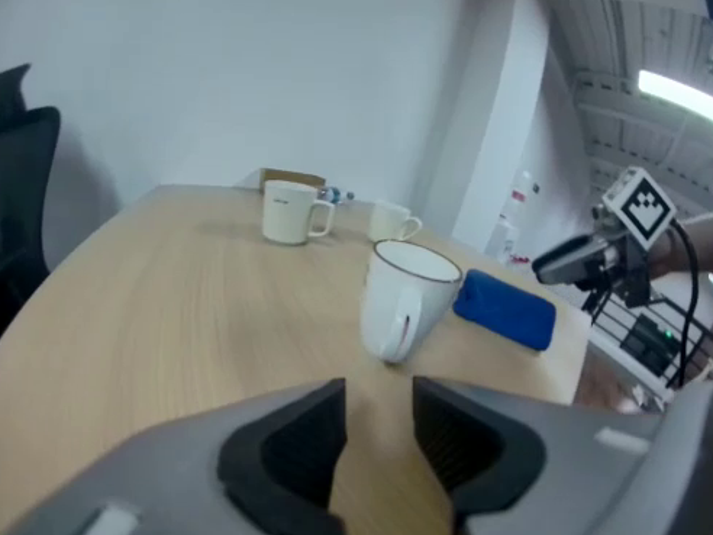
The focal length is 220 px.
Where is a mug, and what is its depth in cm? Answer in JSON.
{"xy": [405, 300], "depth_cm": 15.3}
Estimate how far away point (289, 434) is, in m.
0.062
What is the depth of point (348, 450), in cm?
11.7
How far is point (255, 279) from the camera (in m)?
0.261
